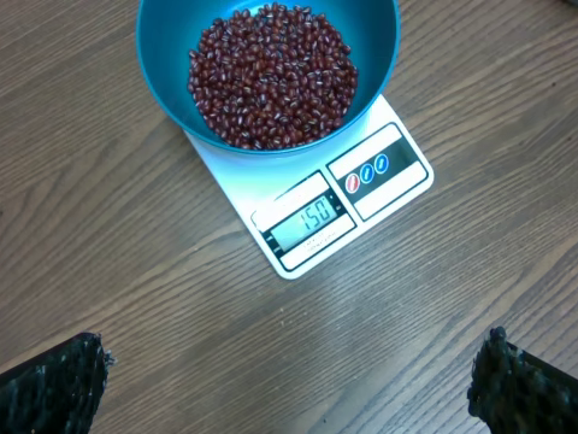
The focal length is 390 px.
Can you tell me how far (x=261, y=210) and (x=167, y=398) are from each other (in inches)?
6.65

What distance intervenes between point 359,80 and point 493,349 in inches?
9.63

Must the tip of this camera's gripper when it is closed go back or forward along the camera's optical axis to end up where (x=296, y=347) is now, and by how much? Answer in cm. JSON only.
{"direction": "forward", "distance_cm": 22.2}

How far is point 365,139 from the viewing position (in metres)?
0.316

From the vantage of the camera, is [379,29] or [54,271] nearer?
[379,29]

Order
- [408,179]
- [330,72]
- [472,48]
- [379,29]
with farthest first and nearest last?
[472,48] → [408,179] → [330,72] → [379,29]

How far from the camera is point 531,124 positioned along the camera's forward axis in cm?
33.7

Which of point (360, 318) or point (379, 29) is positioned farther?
point (360, 318)

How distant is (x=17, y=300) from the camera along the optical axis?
329 mm

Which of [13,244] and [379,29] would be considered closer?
[379,29]

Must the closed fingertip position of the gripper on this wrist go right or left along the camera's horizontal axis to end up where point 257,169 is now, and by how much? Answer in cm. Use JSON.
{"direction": "left", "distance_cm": 2.6}

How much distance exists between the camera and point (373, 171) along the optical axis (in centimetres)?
31.6

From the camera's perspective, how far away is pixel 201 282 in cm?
32.6

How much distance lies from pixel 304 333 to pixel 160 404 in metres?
0.128

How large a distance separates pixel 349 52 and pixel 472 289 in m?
0.216

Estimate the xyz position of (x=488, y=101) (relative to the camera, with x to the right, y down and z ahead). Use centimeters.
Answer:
(17.6, -10.2, 34.1)

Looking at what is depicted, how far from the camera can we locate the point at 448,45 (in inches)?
13.76

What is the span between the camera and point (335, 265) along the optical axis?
1.066 ft

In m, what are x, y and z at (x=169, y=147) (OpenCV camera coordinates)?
(-0.104, -0.060, 0.343)

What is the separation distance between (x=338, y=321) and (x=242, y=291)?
83mm

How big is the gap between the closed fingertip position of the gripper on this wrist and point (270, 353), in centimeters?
23.5

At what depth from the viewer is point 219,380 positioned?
31.5cm

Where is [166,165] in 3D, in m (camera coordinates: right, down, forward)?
(-0.106, -0.044, 0.341)

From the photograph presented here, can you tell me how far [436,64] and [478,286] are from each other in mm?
198

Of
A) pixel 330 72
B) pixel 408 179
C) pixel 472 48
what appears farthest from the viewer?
pixel 472 48

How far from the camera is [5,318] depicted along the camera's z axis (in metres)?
0.327

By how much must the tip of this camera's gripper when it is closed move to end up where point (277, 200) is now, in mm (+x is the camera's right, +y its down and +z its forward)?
(-10, -47, 218)
